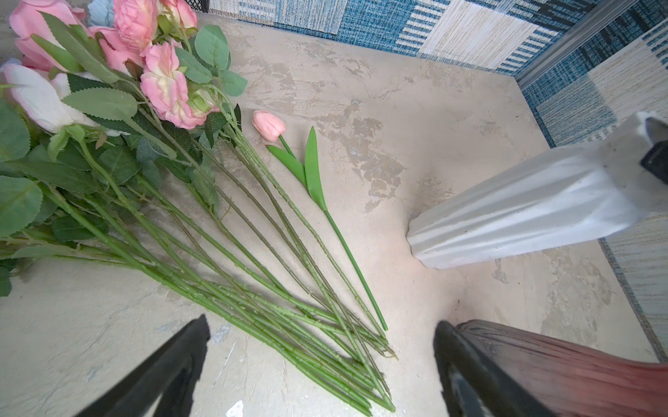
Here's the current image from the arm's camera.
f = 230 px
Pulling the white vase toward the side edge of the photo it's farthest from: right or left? left
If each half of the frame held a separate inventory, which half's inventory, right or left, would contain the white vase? right
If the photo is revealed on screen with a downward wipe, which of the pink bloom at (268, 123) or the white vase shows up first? the pink bloom
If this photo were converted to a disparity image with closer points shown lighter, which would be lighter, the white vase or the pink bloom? the white vase
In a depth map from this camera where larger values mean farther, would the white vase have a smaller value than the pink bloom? yes
